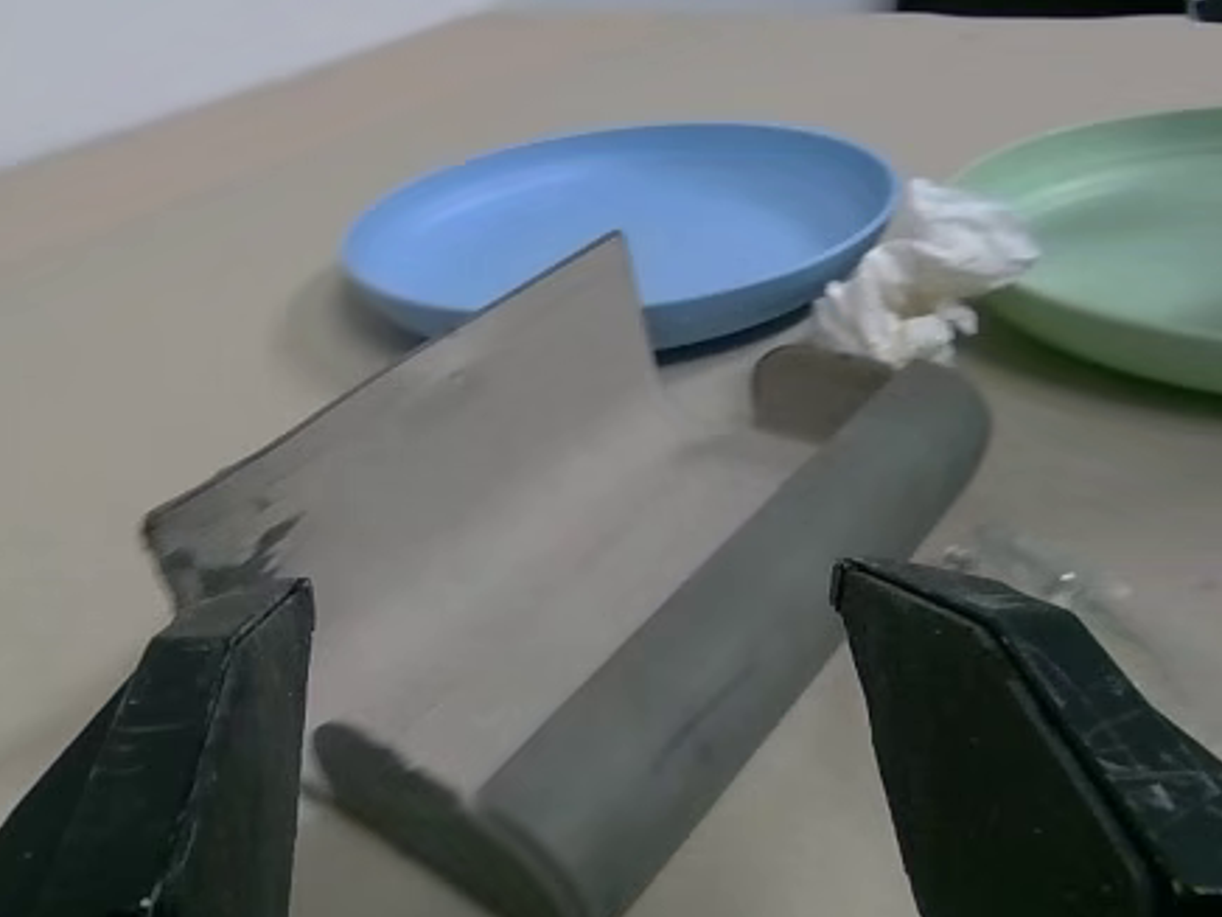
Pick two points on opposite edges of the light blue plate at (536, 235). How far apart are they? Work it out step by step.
True span ≈ 17.5 cm
Edges: (348, 235), (878, 235)
Apparent span = 878 - 348 = 530 px
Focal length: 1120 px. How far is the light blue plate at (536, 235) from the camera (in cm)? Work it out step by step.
Depth = focal length * true span / apparent span = 1120 * 17.5 / 530 = 37.0 cm
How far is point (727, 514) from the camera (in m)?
0.245
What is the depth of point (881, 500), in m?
0.206
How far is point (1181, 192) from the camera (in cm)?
36.4
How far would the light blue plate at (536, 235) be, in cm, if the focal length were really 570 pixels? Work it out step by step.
Depth = focal length * true span / apparent span = 570 * 17.5 / 530 = 18.8 cm
